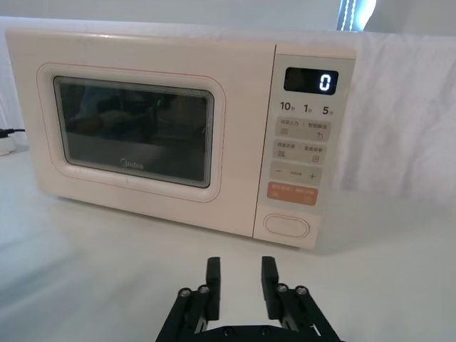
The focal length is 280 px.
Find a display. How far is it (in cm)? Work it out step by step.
Location: (314, 81)
Endpoints: (285, 78), (337, 83)
Apparent span = √((337 - 285)² + (83 - 78)²) = 52 px
Physical span ≈ 5.3 cm
Distance from the camera = focal length × physical span / apparent span = 280 × 5.3 / 52 = 28.5 cm
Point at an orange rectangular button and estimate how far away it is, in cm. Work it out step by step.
Location: (281, 192)
Endpoints: (268, 189), (316, 197)
Apparent span = √((316 - 268)² + (197 - 189)²) = 49 px
Physical span ≈ 5.8 cm
Distance from the camera = focal length × physical span / apparent span = 280 × 5.8 / 49 = 33.1 cm
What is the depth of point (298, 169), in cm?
32.7
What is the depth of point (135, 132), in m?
0.37
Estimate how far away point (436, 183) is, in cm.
59.9
